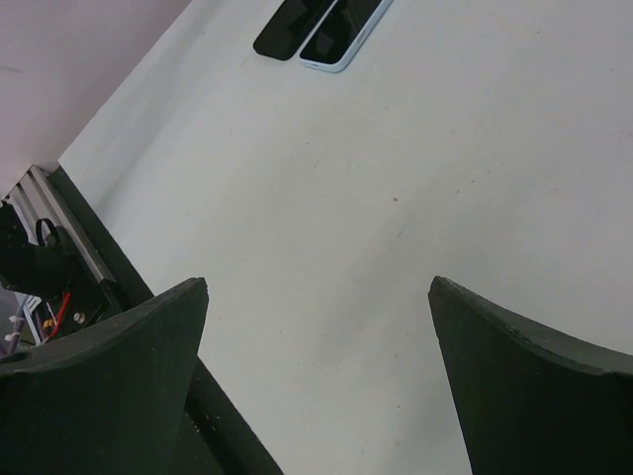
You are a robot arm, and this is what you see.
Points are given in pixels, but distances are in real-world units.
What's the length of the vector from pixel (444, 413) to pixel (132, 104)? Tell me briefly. That's roughly 65.0 cm.
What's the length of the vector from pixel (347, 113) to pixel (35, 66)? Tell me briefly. That's roughly 55.6 cm.
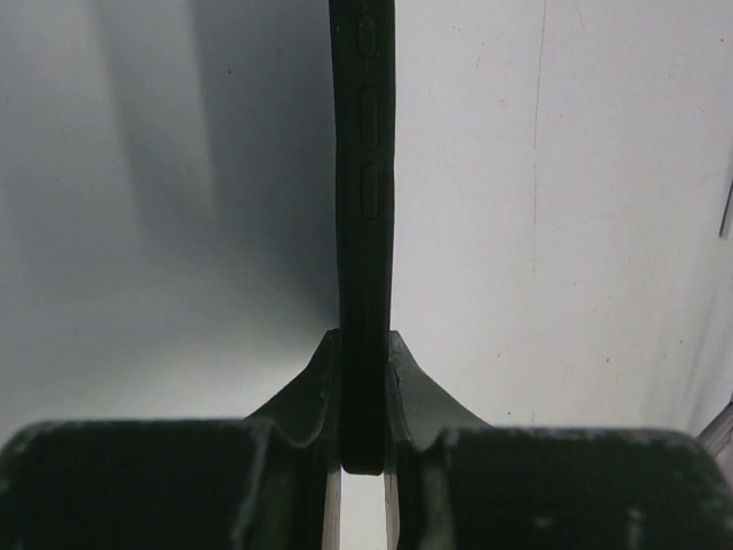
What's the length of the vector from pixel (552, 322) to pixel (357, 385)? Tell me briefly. That's roughly 22.9 cm.
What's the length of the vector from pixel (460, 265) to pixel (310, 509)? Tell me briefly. That's roughly 17.2 cm.
